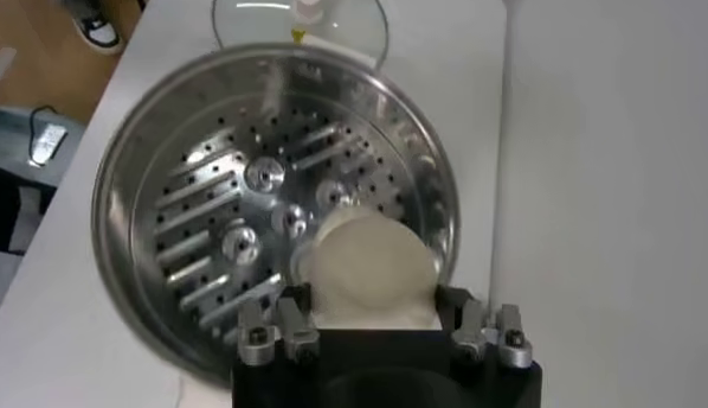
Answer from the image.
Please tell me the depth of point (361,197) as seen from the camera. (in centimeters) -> Roughly 40.7cm
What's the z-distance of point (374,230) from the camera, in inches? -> Roughly 9.5in
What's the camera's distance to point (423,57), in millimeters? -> Roughly 668mm
